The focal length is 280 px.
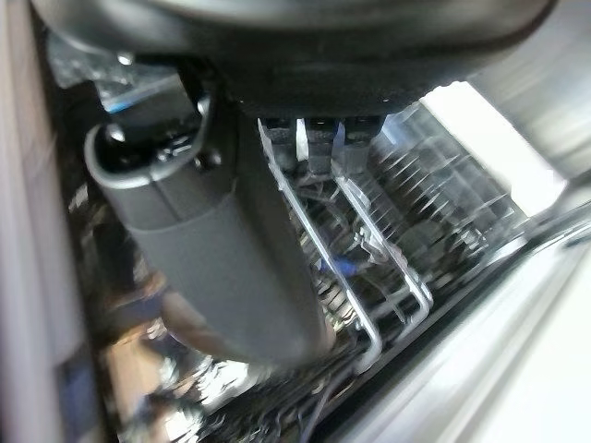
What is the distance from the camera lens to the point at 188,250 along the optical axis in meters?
0.066

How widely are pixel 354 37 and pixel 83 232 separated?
0.536 ft

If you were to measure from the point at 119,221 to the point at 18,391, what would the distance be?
0.088 m

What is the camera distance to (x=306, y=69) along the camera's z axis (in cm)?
5.4

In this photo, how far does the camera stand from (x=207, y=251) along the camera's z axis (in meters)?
0.066

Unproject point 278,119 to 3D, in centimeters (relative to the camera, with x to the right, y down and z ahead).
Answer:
(-0.6, -3.7, 9.3)

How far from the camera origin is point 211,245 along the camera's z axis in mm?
65

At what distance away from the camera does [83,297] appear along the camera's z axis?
5.18 inches

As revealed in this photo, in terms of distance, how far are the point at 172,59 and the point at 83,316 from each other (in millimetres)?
130

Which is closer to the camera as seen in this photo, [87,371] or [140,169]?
[140,169]

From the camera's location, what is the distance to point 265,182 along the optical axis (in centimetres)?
6.7

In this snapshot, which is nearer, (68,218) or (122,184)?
(122,184)

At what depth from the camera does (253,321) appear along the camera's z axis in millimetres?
89

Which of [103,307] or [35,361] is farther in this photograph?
[103,307]

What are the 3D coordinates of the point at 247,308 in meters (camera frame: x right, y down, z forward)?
(-0.014, 0.023, 0.083)

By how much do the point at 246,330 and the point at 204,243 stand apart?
0.042 meters

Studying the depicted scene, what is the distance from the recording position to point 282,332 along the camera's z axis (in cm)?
9.9

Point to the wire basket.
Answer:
(369, 278)
